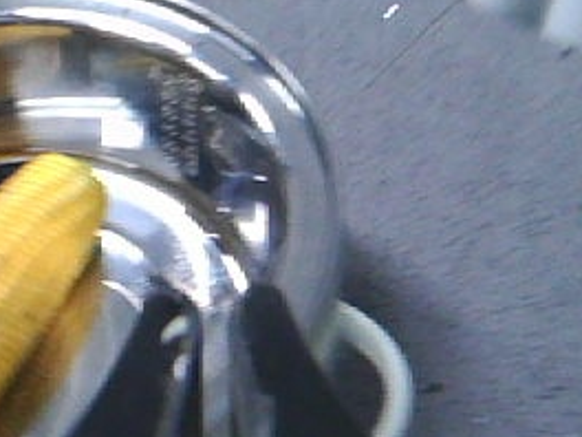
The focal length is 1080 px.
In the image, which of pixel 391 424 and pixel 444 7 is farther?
pixel 444 7

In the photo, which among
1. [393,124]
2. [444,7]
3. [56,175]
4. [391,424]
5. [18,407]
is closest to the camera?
[391,424]

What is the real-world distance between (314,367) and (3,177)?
0.38 meters

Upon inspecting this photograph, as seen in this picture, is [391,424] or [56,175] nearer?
[391,424]

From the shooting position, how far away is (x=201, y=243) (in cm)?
43.3

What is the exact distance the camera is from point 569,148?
57.3 centimetres

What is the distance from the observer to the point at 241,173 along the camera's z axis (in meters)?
0.41

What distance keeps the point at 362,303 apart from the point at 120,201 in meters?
0.12

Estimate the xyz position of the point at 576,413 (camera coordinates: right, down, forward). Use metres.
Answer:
(0.115, 0.078, 0.468)

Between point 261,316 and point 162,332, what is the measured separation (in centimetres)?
1.0

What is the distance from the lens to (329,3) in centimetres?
64.6

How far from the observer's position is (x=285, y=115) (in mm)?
379

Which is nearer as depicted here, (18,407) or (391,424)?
(391,424)

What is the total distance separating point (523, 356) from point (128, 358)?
40.0cm

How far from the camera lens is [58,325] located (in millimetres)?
409

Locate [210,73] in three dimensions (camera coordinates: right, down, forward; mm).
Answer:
(-30, -54, 405)

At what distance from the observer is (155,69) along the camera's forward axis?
42.1 centimetres

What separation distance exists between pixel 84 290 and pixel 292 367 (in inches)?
13.17

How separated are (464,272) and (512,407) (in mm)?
70

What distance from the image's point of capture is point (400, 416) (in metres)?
0.32

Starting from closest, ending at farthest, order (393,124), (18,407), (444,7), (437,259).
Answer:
(18,407)
(437,259)
(393,124)
(444,7)

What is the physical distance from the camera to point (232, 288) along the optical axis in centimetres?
41.2

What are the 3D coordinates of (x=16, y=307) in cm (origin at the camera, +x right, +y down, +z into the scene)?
(-9.7, 3.2, 38.3)
